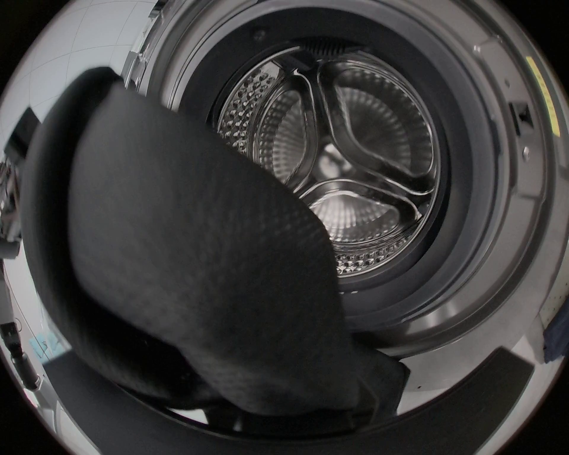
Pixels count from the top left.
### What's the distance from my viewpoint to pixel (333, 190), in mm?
376 mm

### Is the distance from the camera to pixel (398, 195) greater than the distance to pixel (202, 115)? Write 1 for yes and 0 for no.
1

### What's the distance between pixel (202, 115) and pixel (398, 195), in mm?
405 mm

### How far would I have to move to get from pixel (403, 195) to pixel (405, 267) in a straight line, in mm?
248 mm

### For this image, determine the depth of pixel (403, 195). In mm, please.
300 mm

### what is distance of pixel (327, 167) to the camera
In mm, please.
351 mm

